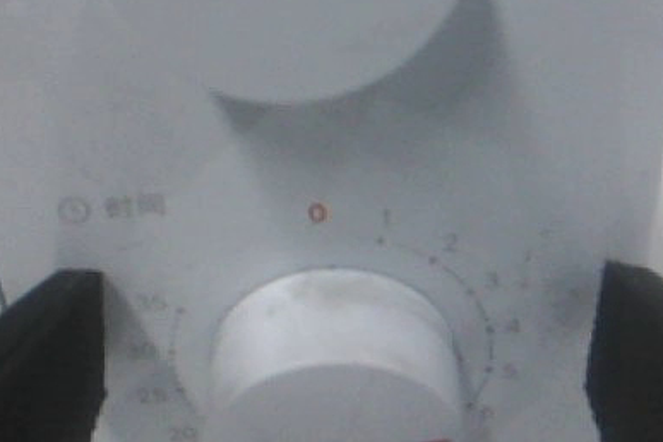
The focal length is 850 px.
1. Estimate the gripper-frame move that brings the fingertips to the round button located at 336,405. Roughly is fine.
0 cm to the left, 0 cm down and 1 cm back
